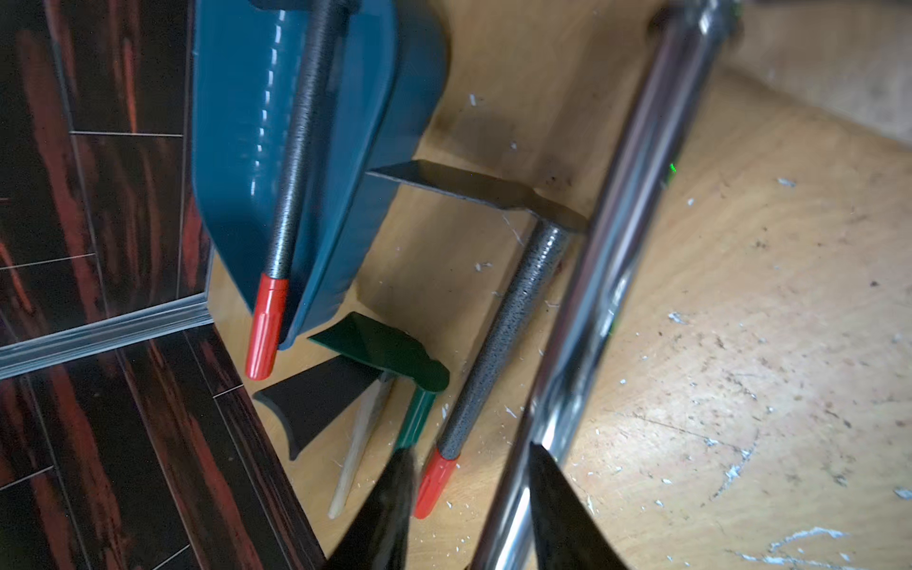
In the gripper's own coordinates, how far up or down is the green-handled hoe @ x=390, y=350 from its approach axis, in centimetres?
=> down by 9.8 centimetres
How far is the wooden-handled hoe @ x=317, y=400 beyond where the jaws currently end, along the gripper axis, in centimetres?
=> 13.1 centimetres
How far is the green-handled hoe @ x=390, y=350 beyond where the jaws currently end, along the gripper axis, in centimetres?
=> 17.7 centimetres
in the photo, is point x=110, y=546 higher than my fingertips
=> no
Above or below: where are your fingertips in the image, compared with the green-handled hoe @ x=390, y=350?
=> below
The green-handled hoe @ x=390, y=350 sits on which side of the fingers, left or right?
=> left
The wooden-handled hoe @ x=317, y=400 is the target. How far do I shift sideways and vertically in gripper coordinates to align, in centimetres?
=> left by 12.1 centimetres, down by 11.0 centimetres
